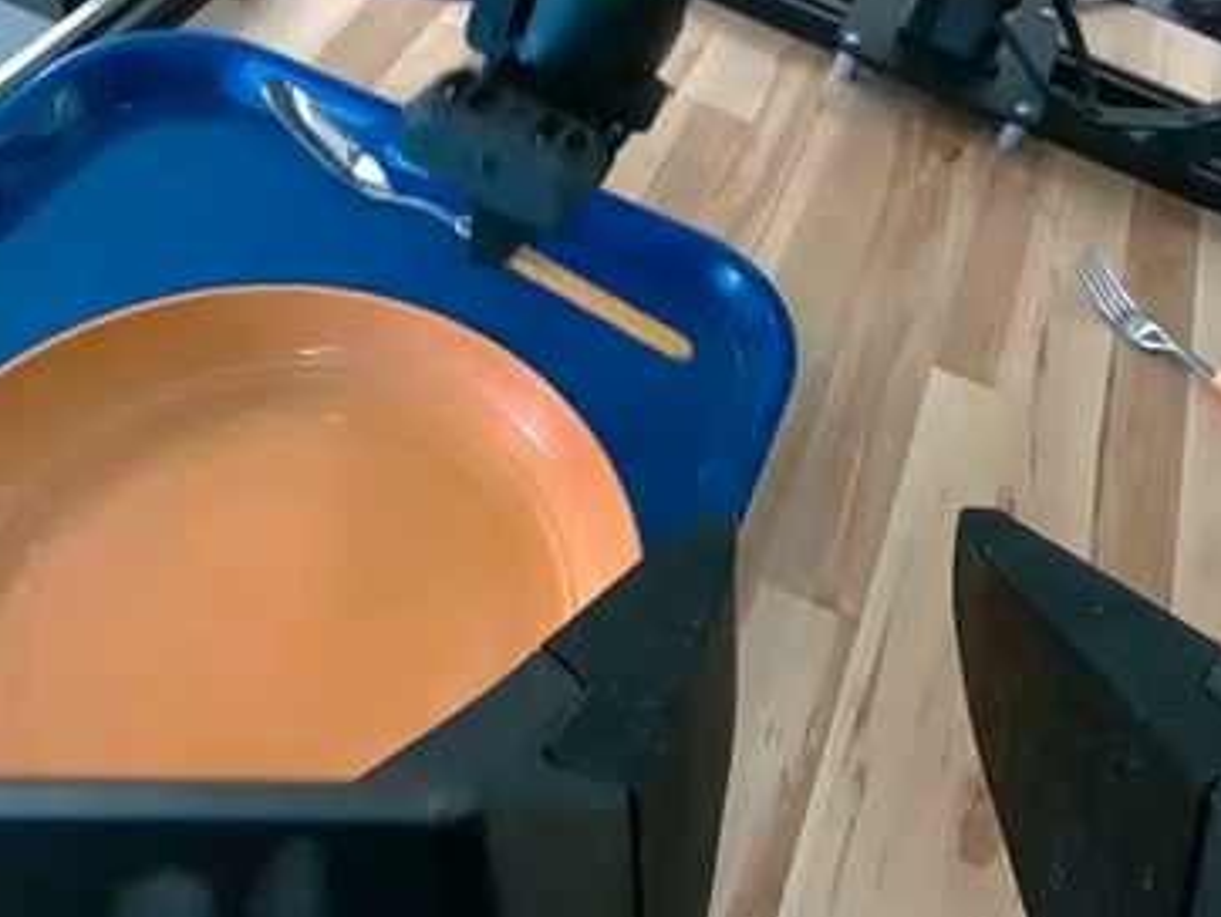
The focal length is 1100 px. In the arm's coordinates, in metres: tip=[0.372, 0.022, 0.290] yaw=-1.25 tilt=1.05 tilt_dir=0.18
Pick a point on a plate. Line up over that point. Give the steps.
Plate: at (214, 534)
Going straight down, the gripper lands: below the picture
Error right in the picture ≈ -0.145 m
Error up in the picture ≈ 0.148 m
Picture right, in the arm's axes = (cos(yaw), sin(yaw)) = (cos(-1.25), sin(-1.25)) = (0.315, -0.949)
Picture up, in the arm's axes = (-sin(yaw), cos(yaw)) = (0.949, 0.315)
Move = error right · picture right + error up · picture up = -0.145 · (0.315, -0.949) + 0.148 · (0.949, 0.315) = (0.095, 0.184) m
Goal = tip + move = (0.372, 0.022) + (0.095, 0.184) = (0.467, 0.206) m
Length of the move = √(0.095² + 0.184²) = 0.207 m
Already lined up (within 0.02 m)? 0.207 ≥ 0.02, so no
